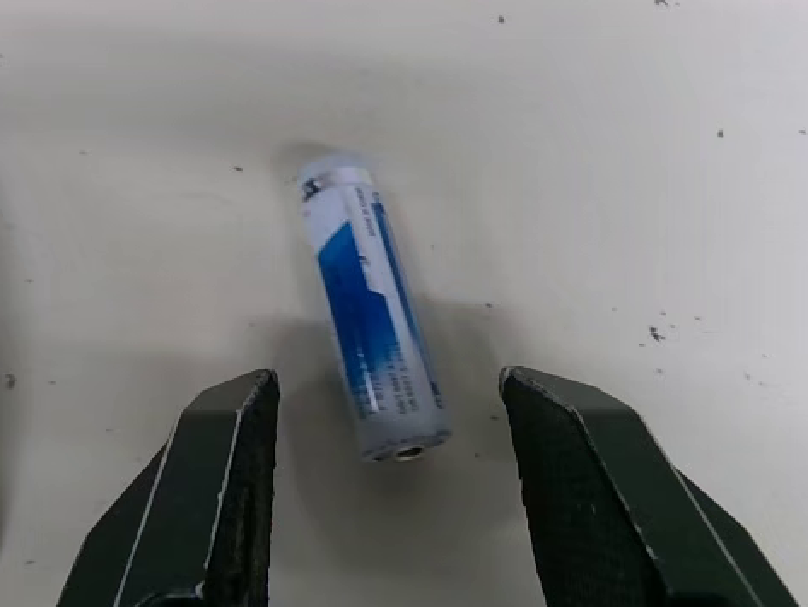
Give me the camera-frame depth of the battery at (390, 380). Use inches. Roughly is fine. 4 inches
